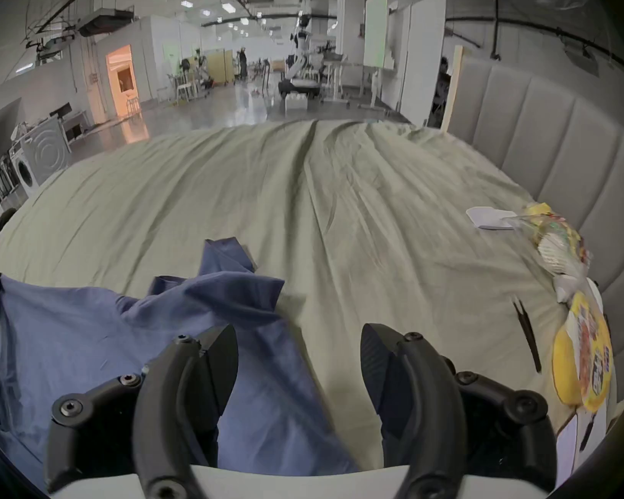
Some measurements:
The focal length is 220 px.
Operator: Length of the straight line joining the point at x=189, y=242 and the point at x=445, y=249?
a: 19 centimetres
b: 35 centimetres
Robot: b
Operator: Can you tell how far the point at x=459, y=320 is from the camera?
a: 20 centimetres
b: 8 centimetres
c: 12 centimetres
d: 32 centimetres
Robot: a
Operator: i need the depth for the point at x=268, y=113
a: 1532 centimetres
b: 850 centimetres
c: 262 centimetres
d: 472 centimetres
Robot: c
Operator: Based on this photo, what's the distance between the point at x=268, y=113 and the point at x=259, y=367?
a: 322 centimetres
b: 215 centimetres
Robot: a
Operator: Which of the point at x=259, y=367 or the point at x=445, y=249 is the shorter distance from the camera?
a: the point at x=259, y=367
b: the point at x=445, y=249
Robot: a
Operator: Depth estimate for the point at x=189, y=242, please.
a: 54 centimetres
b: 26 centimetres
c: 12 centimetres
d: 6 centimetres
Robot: b
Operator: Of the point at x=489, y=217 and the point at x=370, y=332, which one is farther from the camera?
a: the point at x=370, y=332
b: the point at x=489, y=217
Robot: b
